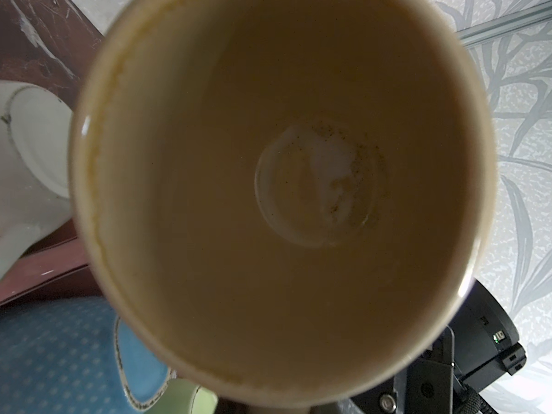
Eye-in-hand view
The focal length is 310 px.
In which direction, left or right, would the blue flowered mug seen at (46,383) travel across the frame if it were brought toward the middle?

Right

Is the blue flowered mug seen at (46,383) closer to the image's left edge than to its right edge?

Yes

